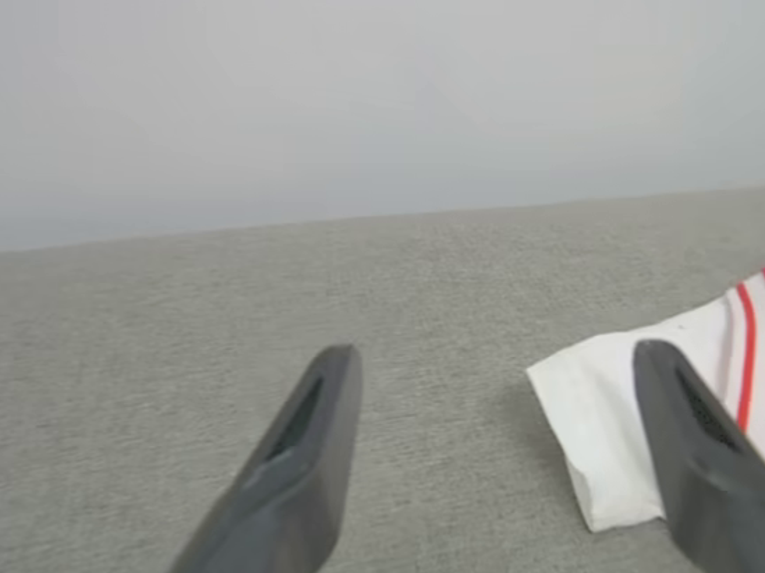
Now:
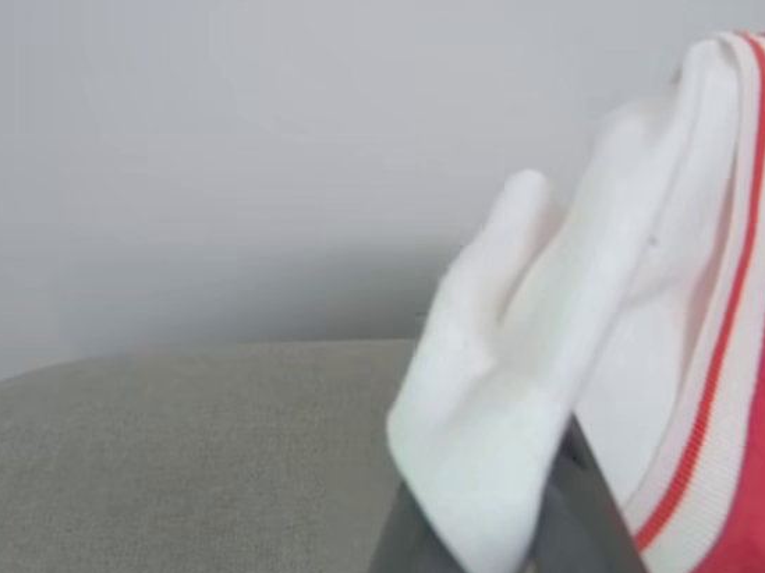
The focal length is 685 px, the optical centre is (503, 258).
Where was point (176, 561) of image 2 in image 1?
out of view
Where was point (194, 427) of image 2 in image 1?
out of view
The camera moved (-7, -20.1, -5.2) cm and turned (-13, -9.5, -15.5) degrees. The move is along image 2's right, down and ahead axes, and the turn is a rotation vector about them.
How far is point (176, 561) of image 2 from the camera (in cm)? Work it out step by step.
Same point in image 1: out of view, so can't triangulate
Depth ≈ 32.9 cm
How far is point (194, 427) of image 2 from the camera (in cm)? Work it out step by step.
Same point in image 1: out of view, so can't triangulate
Depth ≈ 37.2 cm
